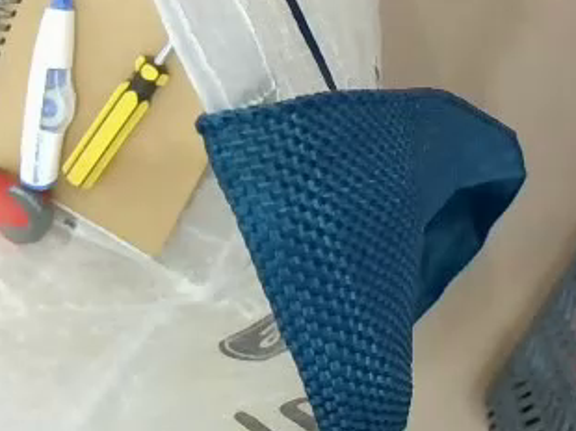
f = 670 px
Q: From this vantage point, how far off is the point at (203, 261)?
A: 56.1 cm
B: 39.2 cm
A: B: 39.2 cm
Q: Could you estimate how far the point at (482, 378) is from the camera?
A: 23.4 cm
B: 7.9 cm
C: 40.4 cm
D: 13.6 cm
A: C: 40.4 cm
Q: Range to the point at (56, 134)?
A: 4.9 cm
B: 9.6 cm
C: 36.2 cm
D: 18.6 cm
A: C: 36.2 cm
